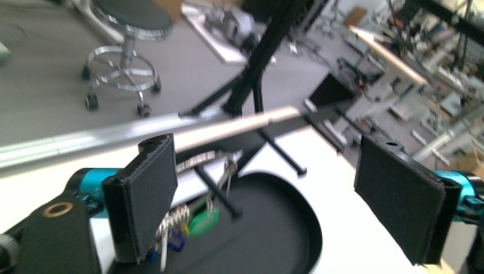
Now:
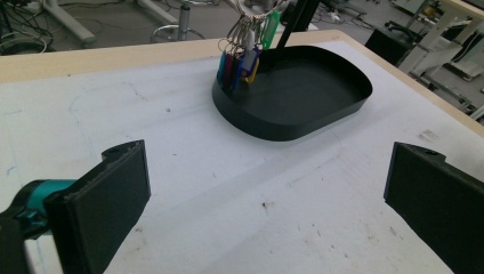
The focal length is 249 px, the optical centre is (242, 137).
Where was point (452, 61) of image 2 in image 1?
[391, 104]
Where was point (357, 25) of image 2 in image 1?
[313, 60]
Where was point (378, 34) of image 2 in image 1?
[330, 80]
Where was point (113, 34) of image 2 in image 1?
[38, 48]
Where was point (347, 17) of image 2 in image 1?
[304, 49]
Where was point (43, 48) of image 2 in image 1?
out of view
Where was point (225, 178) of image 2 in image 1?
out of view
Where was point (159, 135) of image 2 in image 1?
out of view
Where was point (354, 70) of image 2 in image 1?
[303, 204]
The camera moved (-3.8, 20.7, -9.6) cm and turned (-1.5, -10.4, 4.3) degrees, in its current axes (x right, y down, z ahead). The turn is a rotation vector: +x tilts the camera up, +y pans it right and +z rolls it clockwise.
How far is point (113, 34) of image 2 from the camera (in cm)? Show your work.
Match in image 1: (38, 48)
Lens distortion: small
Corrected for the turn = (38, 48) rotated by (1.5, 10.4, -4.3) degrees = (98, 64)
Shift in y = 64 − 34 = 30 px
Pixels from centre = 64 − 137 = -73 px
Depth = (focal length × move down − pixels from centre × move ahead) / shift = (249 × 20.7 − (-73) × (-9.6)) / 30 = (5154.3 − 700.8) / 30 = 4453.5 / 30 = 148.4 cm
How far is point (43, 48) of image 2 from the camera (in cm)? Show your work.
Match in image 1: out of view, so can't triangulate
Depth ≈ 121.1 cm
